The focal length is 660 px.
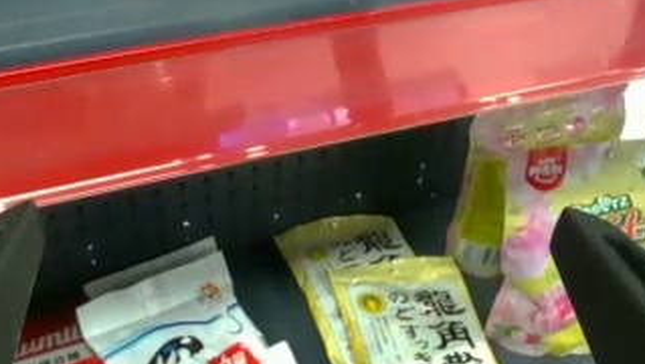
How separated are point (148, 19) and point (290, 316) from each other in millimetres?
472

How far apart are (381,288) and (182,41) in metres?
0.474

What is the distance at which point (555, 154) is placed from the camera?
558mm

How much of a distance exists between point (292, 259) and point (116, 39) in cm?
50.2

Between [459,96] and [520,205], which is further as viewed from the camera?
[520,205]

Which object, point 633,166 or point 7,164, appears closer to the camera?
point 7,164

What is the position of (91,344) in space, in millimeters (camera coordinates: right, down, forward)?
(-197, 139, 536)

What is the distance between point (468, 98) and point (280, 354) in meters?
0.385

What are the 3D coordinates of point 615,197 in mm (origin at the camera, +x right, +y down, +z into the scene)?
(236, 14, 566)

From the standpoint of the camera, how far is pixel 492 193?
0.615 m

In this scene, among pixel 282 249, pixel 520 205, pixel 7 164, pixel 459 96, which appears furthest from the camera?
pixel 282 249

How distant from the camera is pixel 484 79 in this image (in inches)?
9.39

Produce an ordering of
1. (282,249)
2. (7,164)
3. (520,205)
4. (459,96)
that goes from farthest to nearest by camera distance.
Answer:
(282,249) > (520,205) > (459,96) > (7,164)

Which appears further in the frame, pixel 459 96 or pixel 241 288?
pixel 241 288

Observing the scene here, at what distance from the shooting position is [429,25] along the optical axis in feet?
0.745

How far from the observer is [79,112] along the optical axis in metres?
0.189

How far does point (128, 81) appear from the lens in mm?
193

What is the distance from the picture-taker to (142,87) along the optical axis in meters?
0.195

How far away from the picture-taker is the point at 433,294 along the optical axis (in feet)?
2.118

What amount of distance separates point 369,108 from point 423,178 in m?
0.545

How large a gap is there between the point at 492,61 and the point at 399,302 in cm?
42.1

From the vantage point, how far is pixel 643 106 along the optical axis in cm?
66.6

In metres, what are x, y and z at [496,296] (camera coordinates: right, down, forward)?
(0.169, 0.114, 0.661)
